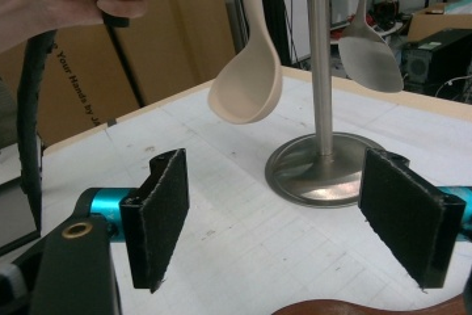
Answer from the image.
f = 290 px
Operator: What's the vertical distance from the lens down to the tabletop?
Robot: 8.4 inches
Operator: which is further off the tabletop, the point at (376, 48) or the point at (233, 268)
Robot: the point at (376, 48)
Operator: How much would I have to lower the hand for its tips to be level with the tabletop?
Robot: 5.8 inches
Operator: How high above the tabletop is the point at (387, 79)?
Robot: 3.6 inches
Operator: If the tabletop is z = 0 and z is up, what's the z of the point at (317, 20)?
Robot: 6.5 inches
